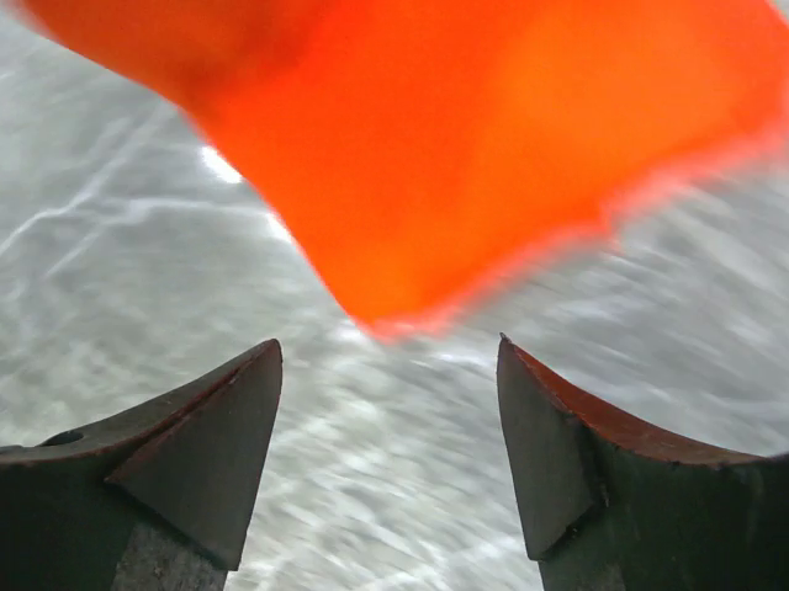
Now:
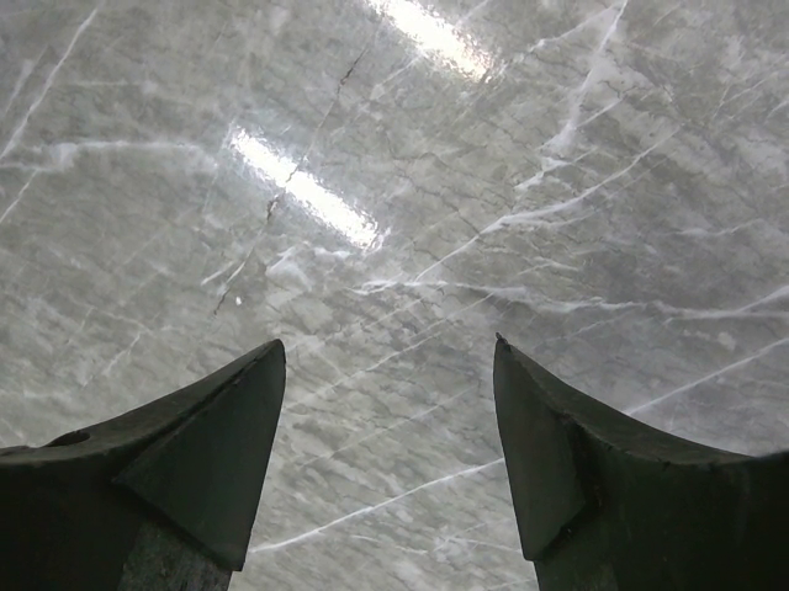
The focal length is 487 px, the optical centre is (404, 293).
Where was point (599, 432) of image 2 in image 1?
on the gripper
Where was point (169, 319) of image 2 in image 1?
hidden
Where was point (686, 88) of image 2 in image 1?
[746, 208]
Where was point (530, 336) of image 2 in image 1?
hidden
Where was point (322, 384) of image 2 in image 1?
[373, 450]
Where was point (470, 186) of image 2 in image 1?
[541, 276]
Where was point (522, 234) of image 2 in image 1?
[586, 323]
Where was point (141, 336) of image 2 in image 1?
hidden
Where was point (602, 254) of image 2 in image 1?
[660, 347]
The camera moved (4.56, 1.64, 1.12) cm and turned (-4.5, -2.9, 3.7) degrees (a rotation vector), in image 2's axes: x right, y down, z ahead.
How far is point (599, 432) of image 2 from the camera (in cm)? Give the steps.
In image 1: it moves with the camera, so can't triangulate
Depth ≈ 7.9 cm
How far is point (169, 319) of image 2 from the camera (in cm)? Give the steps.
In image 1: hidden, so can't triangulate
Depth ≈ 27.3 cm
